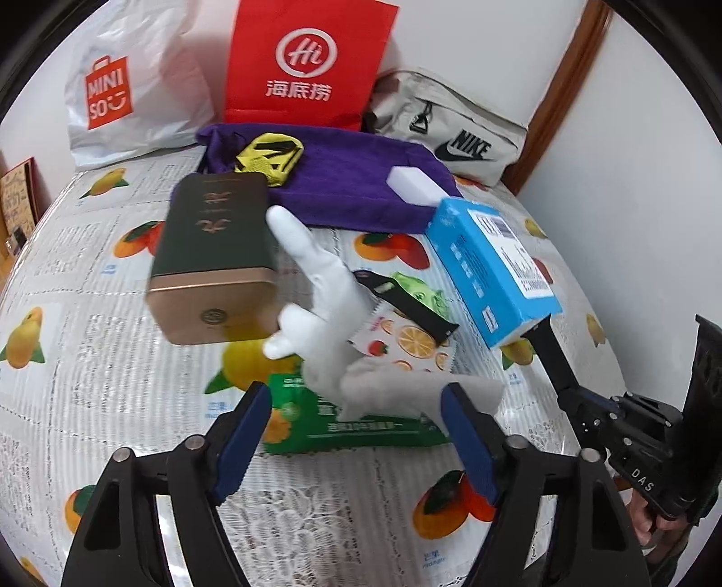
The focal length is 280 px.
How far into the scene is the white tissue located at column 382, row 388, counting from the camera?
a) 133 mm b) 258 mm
a
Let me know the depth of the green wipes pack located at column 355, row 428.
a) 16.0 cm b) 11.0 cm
a
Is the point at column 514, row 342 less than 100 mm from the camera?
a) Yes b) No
b
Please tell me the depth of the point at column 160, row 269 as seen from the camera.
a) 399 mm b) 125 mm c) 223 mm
b
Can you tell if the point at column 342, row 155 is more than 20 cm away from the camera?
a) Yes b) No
a
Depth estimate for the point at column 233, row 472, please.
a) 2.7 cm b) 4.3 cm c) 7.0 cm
c
